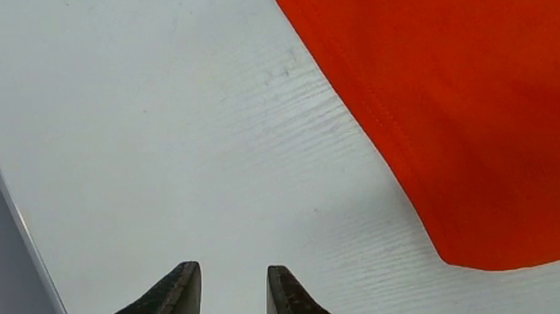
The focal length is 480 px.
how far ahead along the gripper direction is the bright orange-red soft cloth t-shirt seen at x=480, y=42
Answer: 12.6 cm
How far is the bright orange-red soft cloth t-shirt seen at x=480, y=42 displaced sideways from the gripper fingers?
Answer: Right 11.4 cm
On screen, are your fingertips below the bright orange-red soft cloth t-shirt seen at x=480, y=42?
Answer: Yes
